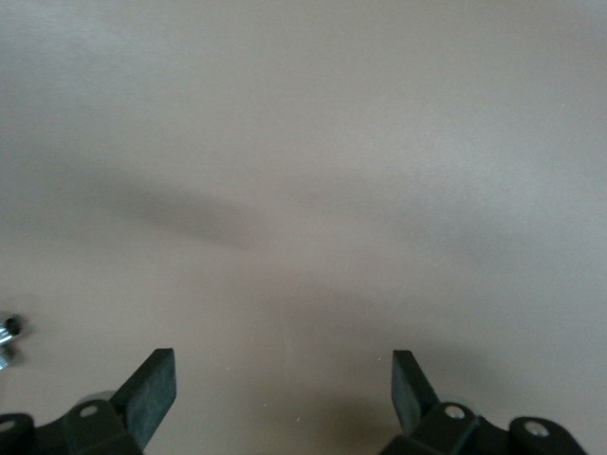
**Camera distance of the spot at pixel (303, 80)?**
about 10.4 inches

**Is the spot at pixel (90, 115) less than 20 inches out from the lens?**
yes

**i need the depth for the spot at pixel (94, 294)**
about 11.5 inches

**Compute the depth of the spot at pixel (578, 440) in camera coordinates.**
about 15.2 inches

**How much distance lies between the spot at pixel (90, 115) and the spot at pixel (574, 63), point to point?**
about 14.1 inches

